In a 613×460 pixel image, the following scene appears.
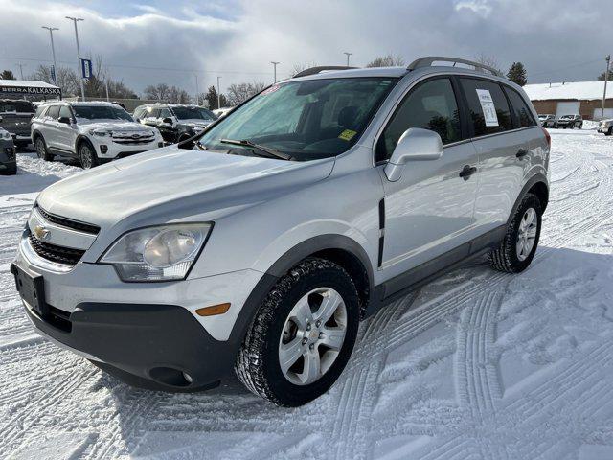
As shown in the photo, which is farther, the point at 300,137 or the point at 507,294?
the point at 507,294

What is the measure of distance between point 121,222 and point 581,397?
255cm

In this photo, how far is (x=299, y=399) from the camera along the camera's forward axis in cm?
251

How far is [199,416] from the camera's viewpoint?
2.52 m

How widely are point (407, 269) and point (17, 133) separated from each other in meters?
16.2

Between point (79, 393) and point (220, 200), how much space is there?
1426 millimetres

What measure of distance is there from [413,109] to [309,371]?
5.79ft

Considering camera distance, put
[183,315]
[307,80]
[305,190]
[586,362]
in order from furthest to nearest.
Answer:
[307,80] > [586,362] > [305,190] > [183,315]

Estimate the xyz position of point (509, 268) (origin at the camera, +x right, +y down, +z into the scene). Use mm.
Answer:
(1848, 354, 4457)

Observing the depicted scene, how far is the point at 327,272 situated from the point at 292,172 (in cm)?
54

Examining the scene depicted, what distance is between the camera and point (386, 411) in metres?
2.53

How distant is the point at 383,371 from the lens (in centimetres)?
290

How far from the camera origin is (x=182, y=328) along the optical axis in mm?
2049

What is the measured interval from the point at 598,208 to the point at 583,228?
1.53m

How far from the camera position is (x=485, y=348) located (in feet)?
10.4

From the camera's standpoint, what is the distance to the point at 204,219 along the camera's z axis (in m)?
2.11

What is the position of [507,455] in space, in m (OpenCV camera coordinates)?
(0.91, 1.03, 2.22)

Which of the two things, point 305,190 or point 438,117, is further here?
point 438,117

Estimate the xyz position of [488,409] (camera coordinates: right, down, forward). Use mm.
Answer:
(953, 938, 2553)

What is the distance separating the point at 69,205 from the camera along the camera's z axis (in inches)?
94.5

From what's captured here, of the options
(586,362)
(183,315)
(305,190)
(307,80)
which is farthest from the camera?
(307,80)

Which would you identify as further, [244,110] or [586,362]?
[244,110]

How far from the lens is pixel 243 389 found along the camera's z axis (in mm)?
2740
